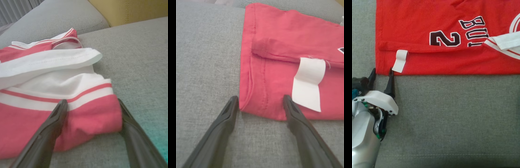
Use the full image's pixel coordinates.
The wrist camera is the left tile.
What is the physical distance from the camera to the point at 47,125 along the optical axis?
7.6 centimetres

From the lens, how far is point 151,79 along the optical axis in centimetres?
11.3

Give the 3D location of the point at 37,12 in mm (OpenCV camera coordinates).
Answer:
(-290, -447, 759)

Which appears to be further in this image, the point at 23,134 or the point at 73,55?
the point at 73,55

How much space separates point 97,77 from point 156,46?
0.11 meters

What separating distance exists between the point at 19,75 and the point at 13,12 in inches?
154.73

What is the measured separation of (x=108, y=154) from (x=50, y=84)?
0.08m

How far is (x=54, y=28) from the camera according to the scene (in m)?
0.48

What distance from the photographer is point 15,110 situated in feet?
0.34

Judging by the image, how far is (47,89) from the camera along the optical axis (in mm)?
111

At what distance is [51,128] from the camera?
0.07 m

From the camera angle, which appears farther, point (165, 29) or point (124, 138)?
point (165, 29)

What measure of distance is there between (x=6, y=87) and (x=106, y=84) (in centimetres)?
9.5

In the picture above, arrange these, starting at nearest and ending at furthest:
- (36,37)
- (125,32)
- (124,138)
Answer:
(124,138) < (125,32) < (36,37)

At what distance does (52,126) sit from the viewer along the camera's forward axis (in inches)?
2.99

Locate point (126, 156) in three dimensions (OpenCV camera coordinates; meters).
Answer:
(0.028, 0.048, 0.070)

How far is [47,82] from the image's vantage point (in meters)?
0.11
